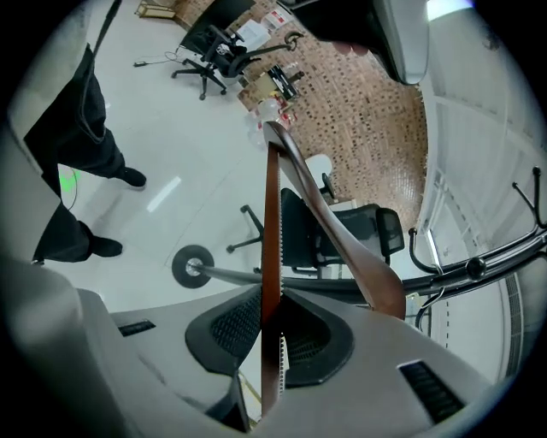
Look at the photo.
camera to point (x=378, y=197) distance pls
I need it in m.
3.871 m

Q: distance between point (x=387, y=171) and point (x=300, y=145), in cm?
283.0 cm

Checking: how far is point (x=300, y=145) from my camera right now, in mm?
3469 mm

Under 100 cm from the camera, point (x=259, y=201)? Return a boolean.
False

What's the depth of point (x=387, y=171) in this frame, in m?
3.032 m

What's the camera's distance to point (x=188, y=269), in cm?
118.0 cm

